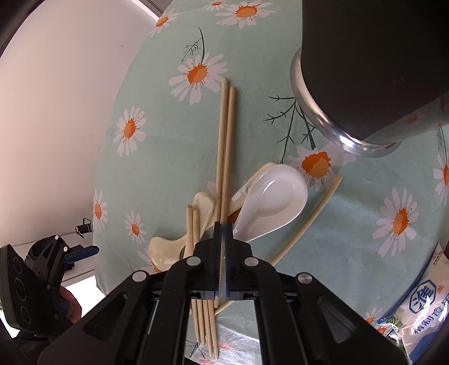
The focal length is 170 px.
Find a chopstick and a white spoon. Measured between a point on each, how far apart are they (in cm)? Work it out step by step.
Chopstick: at (336, 183), depth ≈ 10.8 cm
White spoon: at (276, 198), depth ≈ 10.5 cm
Difference across the image ≈ 5.1 cm
Depth difference = 10.8 - 10.5 = 0.3 cm
Distance = sqrt(difference across the image^2 + depth difference^2) = sqrt(5.1^2 + 0.3^2) = 5.1 cm
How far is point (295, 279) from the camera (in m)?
0.065
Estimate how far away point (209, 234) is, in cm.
13.7
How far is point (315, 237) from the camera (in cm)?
11.6
